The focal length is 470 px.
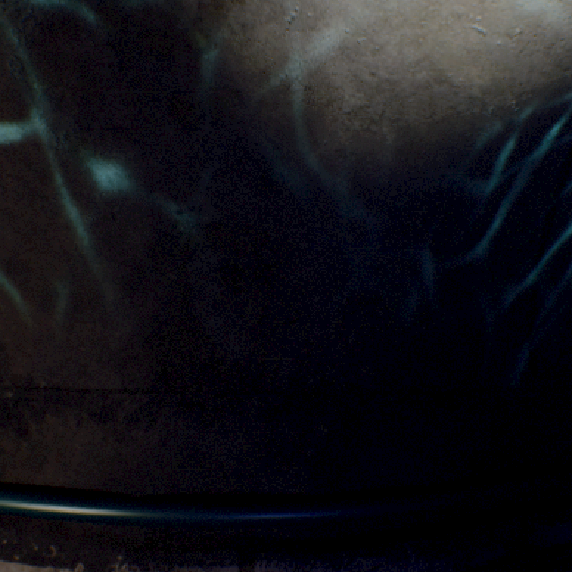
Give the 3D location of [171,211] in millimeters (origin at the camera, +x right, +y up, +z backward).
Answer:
(-551, 358, -2242)

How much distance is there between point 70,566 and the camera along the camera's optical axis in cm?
256

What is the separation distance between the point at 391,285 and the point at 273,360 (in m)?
0.76

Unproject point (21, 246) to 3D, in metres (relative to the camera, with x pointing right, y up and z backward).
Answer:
(-1.39, 0.21, -2.43)

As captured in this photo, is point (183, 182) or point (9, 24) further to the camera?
point (183, 182)

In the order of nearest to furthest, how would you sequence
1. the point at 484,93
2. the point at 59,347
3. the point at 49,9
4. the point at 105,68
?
1. the point at 49,9
2. the point at 105,68
3. the point at 484,93
4. the point at 59,347

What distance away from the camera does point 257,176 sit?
2.17 m

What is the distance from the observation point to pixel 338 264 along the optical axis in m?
2.43

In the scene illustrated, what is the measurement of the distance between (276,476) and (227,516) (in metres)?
0.33

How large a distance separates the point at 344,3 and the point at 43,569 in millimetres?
3164

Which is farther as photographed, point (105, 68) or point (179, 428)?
point (179, 428)

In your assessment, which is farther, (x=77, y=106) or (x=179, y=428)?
(x=179, y=428)

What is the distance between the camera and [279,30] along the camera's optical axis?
1752mm

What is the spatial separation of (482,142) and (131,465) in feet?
7.95

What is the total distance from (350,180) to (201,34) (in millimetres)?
893

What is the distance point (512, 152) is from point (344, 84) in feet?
3.23

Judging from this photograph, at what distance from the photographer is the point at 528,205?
266 cm

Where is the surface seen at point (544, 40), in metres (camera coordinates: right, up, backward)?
(1.04, 0.99, -1.93)

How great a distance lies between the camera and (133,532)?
2.49m

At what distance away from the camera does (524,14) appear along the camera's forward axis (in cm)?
182

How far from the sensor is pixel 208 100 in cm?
194

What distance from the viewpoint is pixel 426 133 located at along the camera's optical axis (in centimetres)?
216

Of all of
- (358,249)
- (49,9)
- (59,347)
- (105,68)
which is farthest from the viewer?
(59,347)
